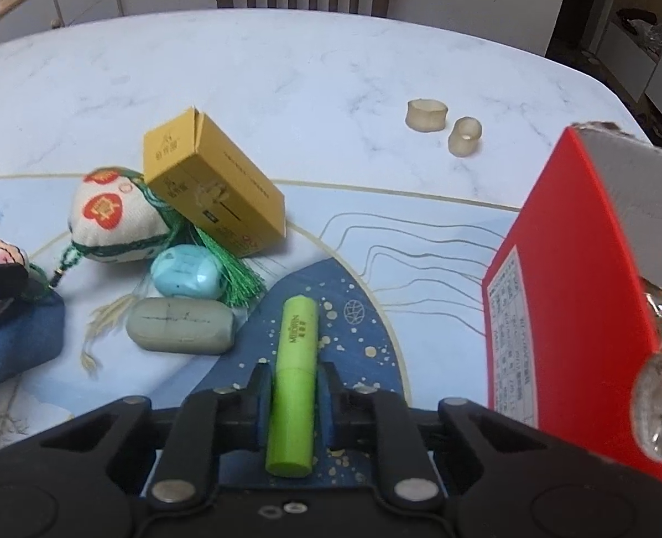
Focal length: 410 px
the red box at [576, 286] distance from the lime-green tube at [296, 380] (inches): 4
the surface at [371, 153] depth value (inches): 11
farther object (the surface at [118, 46] | the red box at [576, 286]): surface at [118, 46]
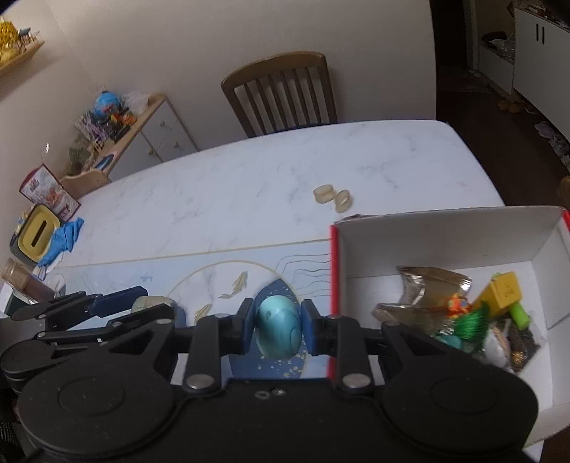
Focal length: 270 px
the teal egg at [279, 328] distance from the yellow block at [502, 293] (inches): 9
the surface at [72, 267] depth value (inches): 22
farther object (the white marble table at [249, 185] | the yellow block at [502, 293]): white marble table
